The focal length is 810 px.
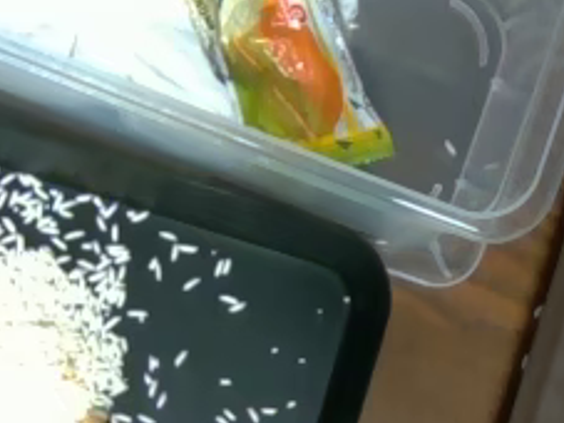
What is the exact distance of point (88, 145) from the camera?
32.0cm

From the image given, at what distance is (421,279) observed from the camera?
32.0cm

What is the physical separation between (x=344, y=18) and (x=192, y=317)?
12.4cm

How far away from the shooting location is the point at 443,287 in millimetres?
323

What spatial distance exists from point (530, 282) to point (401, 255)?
0.186 feet

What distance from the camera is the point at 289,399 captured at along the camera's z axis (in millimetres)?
312

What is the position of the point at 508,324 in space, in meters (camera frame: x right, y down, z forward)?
(0.093, 0.046, 0.322)

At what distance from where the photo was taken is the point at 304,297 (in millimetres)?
319

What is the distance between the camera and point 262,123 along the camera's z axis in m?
0.31

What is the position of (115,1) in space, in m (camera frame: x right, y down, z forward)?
(-0.055, -0.071, 0.307)

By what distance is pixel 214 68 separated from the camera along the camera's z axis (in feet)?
0.98

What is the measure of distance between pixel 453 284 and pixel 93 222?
13.9 cm

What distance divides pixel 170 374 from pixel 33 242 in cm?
6.8

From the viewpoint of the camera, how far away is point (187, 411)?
310mm

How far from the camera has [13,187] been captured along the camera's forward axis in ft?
1.06

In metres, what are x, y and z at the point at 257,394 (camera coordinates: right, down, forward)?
(-0.009, 0.070, 0.312)

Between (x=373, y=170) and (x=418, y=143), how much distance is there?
0.02 metres

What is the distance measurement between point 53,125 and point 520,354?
0.20m
